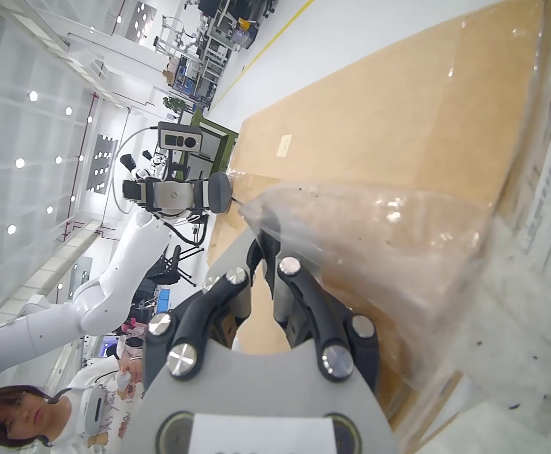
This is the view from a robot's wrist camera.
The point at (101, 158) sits 19 feet from the camera.
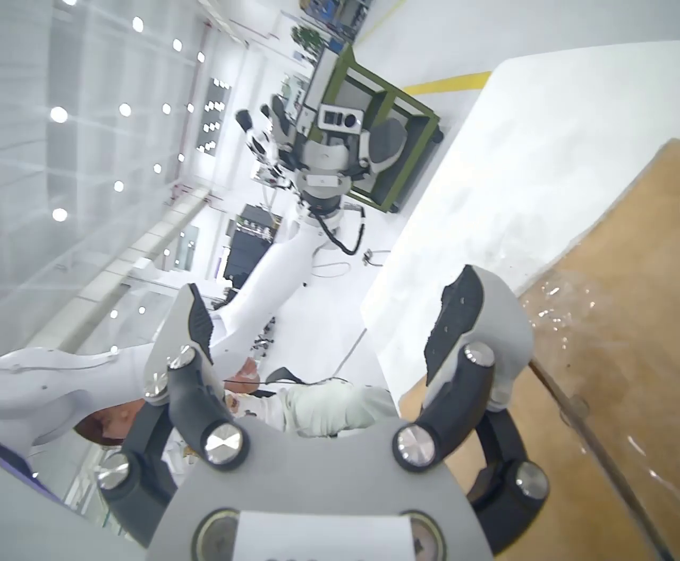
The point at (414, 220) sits 2 feet from the camera.
